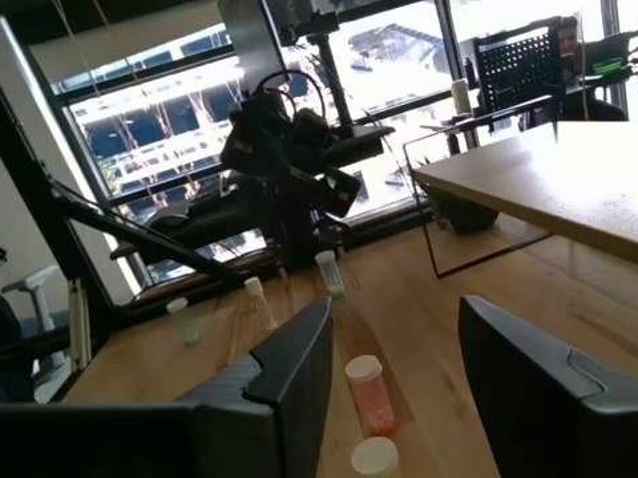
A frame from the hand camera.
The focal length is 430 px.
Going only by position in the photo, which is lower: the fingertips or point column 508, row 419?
point column 508, row 419
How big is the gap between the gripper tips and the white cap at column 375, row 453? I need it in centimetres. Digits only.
16.8
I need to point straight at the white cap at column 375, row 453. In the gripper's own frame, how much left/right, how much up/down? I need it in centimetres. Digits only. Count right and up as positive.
[-0.4, -14.2]
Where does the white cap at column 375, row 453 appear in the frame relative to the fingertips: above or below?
below
